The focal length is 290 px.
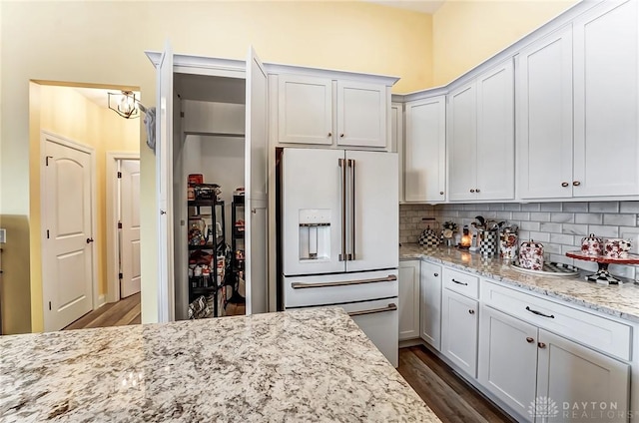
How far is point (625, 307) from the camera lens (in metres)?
1.26

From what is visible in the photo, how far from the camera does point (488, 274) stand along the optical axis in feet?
6.21

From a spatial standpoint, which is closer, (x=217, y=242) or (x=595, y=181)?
(x=595, y=181)

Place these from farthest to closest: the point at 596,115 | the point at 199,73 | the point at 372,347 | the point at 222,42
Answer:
the point at 222,42 → the point at 199,73 → the point at 596,115 → the point at 372,347

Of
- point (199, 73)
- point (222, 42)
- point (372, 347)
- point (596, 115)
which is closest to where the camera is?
point (372, 347)

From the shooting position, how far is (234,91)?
246cm

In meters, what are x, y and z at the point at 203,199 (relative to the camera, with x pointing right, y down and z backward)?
(-1.05, -0.11, -2.66)

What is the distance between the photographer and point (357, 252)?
2.22 metres

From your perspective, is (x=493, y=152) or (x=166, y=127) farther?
(x=493, y=152)

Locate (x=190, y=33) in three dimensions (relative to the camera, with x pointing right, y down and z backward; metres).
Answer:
(-1.17, -1.61, -2.66)

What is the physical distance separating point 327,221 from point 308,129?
76 centimetres

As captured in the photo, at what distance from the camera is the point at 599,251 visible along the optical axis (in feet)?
5.63

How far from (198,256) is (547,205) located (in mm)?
2881

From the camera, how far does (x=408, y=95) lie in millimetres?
2875

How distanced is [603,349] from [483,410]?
0.92 meters

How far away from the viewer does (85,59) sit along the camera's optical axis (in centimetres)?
249

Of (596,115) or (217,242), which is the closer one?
(596,115)

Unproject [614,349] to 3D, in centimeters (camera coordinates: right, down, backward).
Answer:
(128, 60, -127)

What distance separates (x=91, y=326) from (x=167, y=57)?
3.09 metres

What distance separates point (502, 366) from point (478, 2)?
10.1 ft

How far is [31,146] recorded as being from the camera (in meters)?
2.52

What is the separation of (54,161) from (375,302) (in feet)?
11.6

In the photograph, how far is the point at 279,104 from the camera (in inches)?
89.0
